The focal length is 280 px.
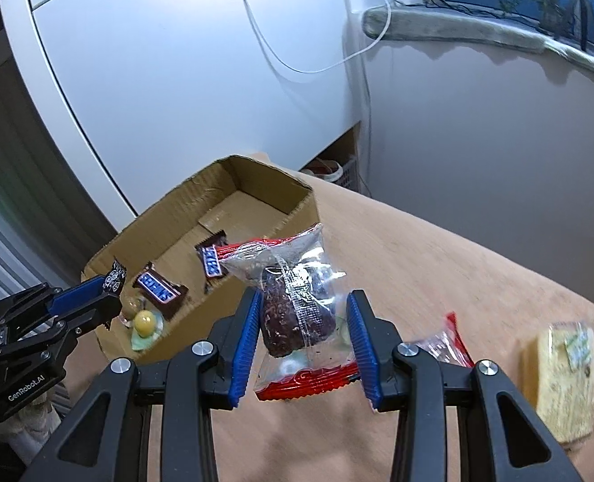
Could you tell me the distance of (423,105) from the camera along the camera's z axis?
566mm

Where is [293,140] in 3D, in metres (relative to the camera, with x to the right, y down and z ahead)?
(-0.007, -0.219, 0.576)

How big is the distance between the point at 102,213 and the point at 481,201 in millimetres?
829

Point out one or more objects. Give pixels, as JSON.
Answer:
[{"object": "pale cake slab", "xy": [567, 387]}]

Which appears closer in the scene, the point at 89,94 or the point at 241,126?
the point at 89,94

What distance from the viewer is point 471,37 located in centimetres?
36.1

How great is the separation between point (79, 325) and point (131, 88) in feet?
1.034

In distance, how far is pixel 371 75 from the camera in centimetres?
60.2

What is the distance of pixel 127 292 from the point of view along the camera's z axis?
0.306 m

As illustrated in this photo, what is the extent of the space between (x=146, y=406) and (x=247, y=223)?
28.9 centimetres

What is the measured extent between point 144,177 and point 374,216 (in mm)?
329

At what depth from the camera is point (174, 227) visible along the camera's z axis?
0.345 meters

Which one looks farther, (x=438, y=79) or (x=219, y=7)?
(x=438, y=79)

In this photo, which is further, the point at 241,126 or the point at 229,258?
the point at 241,126

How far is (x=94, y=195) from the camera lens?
0.998 ft

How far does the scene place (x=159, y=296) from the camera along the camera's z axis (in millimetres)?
269

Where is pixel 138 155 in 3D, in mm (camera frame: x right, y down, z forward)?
(-231, -121, 342)

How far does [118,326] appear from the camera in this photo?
26.9cm
